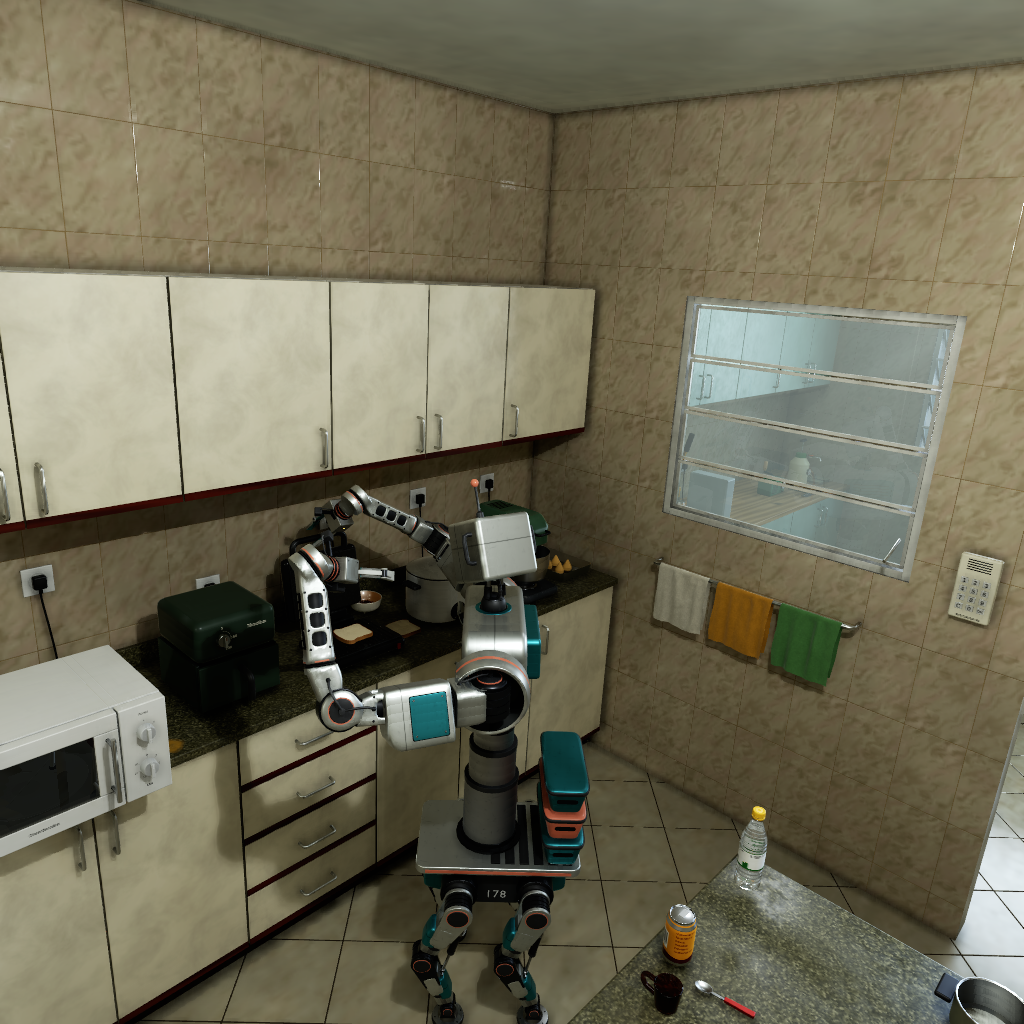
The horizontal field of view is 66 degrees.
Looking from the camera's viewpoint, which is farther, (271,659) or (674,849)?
(674,849)

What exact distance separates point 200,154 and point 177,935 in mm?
2304

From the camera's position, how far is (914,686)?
8.997ft

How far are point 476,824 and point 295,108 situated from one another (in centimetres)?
230.2

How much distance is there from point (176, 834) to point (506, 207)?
259.9 centimetres

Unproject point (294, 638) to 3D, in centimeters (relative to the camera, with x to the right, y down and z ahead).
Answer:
(-77.9, 45.3, 281.4)

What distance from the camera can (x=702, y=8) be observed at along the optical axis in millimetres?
1941

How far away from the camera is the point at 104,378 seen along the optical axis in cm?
200.3

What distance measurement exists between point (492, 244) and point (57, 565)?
6.663 ft

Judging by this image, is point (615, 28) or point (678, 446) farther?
point (678, 446)

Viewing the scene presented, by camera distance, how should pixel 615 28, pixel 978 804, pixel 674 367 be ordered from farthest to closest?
1. pixel 674 367
2. pixel 978 804
3. pixel 615 28

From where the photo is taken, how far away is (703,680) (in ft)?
10.981

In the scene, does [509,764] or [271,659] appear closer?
[509,764]

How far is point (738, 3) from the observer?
1892 millimetres

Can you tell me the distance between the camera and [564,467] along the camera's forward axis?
3669mm

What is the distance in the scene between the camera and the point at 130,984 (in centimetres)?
221.7

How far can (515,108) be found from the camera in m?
3.188

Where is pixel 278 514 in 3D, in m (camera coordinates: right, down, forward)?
(-0.845, 0.009, 2.845)

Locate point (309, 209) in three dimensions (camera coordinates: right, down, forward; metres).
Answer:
(-0.681, -1.017, 2.643)

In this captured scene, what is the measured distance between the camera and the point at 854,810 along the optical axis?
2.981 meters

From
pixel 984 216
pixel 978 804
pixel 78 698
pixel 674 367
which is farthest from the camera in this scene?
pixel 674 367

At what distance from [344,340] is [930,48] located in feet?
6.115

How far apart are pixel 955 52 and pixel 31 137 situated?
2.498 metres
